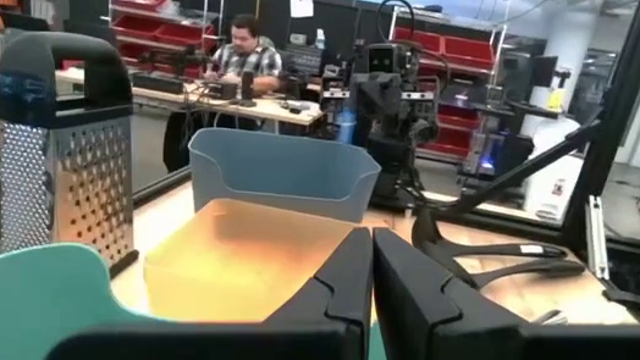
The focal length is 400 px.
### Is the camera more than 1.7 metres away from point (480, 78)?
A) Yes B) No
A

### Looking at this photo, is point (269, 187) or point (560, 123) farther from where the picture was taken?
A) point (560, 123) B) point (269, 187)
A

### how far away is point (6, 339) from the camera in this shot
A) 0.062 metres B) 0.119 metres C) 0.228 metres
C

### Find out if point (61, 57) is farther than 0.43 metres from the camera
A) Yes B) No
B

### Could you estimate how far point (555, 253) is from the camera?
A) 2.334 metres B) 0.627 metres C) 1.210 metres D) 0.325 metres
B

